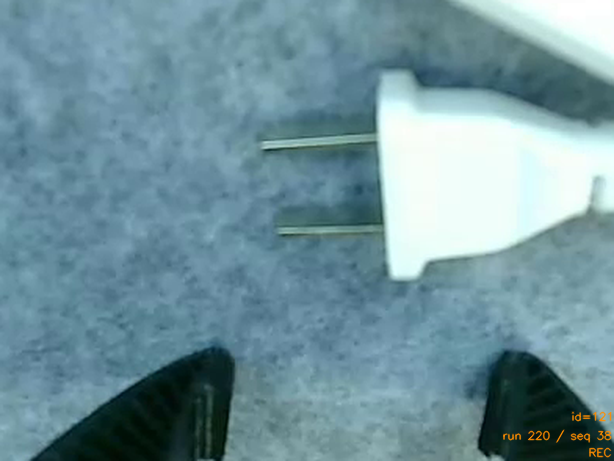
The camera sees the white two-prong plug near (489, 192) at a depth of nine centimetres.
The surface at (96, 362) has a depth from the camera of twelve centimetres.
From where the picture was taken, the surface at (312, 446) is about fourteen centimetres away.
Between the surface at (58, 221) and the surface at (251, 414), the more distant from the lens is the surface at (251, 414).
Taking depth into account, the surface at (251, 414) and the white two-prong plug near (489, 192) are seven centimetres apart.
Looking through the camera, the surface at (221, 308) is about twelve centimetres away.
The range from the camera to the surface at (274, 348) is twelve centimetres.
